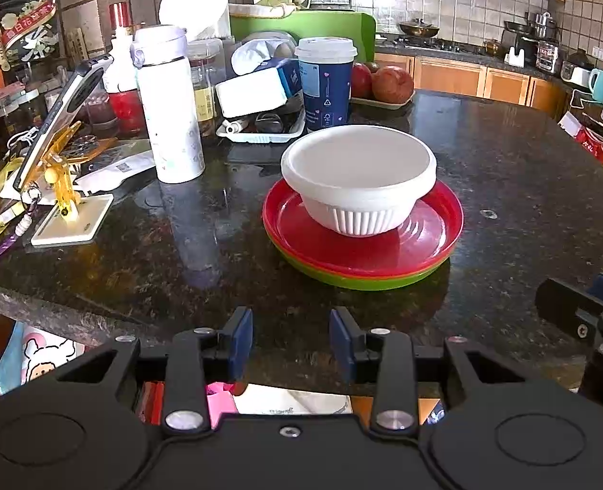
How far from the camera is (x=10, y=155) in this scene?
0.449m

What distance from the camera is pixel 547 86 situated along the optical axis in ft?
7.040

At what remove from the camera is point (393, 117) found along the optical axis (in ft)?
1.947

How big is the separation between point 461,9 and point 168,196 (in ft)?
10.657

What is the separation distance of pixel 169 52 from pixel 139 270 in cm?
23.3

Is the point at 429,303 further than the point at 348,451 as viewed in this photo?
Yes

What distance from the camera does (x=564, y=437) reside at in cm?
4.6

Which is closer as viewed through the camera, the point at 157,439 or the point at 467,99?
the point at 157,439

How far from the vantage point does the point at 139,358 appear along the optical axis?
8.8cm

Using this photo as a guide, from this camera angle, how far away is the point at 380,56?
232.5 cm

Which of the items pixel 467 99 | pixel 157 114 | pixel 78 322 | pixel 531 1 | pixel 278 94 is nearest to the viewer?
pixel 78 322

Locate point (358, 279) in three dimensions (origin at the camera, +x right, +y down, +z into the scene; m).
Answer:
(0.042, 0.025, 0.261)

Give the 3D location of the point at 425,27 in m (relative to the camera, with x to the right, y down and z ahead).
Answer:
(0.977, -1.674, 2.266)

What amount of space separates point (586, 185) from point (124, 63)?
2.479 feet

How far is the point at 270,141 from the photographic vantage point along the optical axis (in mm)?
503

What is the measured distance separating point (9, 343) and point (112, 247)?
331mm

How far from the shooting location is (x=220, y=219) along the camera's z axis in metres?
0.359

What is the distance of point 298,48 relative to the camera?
44.3cm

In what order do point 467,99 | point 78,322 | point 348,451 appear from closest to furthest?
point 348,451, point 78,322, point 467,99

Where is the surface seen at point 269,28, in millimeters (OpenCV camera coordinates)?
(-70, -489, 699)

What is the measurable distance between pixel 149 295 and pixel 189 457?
25.0 centimetres

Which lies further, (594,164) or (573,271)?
(594,164)

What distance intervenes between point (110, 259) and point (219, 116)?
29.8 cm
